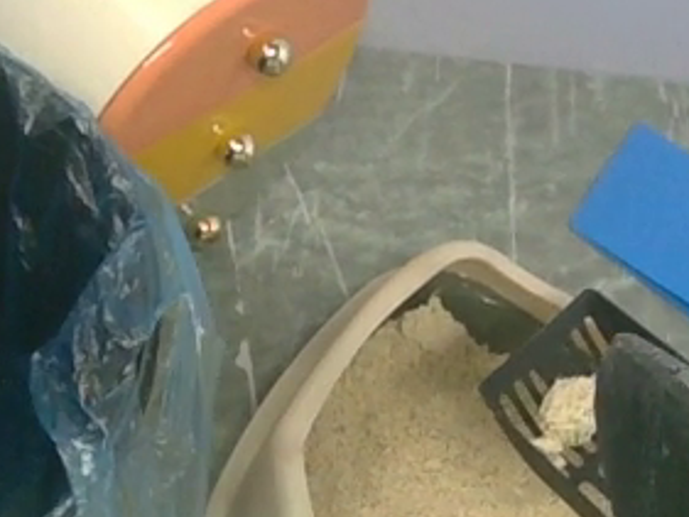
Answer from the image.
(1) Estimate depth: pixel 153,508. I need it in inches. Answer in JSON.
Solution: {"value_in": 12.8}
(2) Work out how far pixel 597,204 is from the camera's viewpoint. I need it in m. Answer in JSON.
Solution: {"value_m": 0.857}
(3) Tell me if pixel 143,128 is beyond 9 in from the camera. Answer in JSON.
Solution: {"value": true}
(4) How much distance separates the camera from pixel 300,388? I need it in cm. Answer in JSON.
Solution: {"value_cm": 63.1}
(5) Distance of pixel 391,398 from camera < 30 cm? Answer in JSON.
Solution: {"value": false}
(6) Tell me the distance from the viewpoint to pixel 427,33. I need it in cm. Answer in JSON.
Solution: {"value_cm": 87.6}
